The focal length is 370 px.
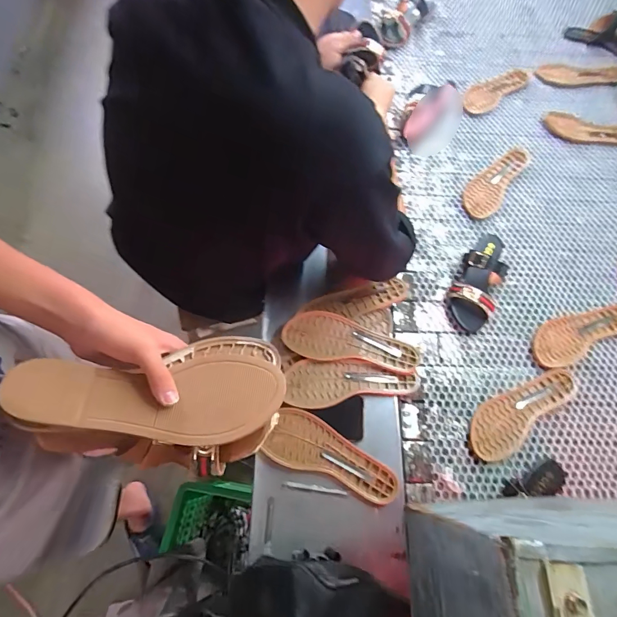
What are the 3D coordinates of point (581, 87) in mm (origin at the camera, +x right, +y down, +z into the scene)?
(737, -597, 1003)

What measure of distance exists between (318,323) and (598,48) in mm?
1163

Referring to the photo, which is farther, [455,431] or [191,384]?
[455,431]

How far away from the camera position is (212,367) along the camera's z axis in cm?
40.5

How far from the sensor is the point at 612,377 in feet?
2.282

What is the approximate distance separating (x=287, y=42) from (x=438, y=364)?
1.842 ft

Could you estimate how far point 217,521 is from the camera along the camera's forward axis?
1.139 meters

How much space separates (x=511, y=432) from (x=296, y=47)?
2.185ft

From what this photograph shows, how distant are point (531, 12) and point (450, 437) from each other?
1318 mm

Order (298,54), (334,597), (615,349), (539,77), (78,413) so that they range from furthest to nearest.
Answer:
1. (539,77)
2. (615,349)
3. (334,597)
4. (298,54)
5. (78,413)

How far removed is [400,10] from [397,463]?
4.015 feet

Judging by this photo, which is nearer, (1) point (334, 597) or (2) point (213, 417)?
(2) point (213, 417)

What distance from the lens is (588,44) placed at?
3.442 feet

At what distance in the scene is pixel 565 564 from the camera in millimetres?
239

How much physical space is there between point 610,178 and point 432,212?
0.438m

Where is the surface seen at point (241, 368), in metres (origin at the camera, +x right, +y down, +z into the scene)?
(-0.072, 0.065, 0.404)

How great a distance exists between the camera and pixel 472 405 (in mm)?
667

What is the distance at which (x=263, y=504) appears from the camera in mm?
579

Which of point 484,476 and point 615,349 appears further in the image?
point 615,349

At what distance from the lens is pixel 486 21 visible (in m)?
1.136

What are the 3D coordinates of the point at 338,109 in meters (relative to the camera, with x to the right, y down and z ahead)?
(0.034, -0.226, 0.421)

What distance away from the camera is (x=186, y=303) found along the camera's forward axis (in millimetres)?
865

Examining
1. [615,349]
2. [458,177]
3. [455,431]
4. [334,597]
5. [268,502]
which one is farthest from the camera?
[458,177]
